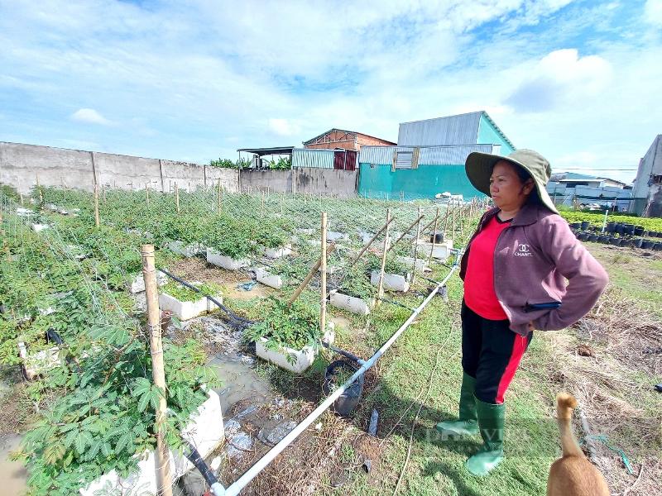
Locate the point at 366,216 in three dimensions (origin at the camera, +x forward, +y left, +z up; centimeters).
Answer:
(1029, -129, 114)

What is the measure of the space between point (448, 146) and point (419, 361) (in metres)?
17.9

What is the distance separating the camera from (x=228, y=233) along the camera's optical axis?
6.08m

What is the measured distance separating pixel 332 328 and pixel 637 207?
28.2 meters

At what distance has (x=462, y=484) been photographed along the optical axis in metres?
1.90

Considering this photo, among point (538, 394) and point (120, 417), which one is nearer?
point (120, 417)

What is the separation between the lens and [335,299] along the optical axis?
14.5 ft

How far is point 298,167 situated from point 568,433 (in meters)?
23.1

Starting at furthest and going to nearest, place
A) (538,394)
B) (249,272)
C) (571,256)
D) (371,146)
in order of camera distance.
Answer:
(371,146)
(249,272)
(538,394)
(571,256)

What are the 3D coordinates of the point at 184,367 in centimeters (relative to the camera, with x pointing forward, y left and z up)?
(187, 95, -78)

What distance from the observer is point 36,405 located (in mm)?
2076

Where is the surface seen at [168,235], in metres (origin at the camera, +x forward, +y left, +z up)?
(6.78, 3.84, 0.30)

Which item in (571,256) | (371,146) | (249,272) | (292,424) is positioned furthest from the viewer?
(371,146)

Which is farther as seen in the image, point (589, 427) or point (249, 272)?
point (249, 272)

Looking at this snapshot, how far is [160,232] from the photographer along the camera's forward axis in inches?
260

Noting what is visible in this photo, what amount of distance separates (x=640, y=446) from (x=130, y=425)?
11.8 feet

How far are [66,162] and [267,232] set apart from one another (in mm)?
15967

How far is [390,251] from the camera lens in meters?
5.84

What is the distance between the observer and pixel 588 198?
27.5 m

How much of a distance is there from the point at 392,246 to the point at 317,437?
13.4ft

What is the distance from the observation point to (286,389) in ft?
8.79

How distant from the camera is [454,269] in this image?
6383 millimetres

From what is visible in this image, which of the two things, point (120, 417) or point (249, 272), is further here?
point (249, 272)
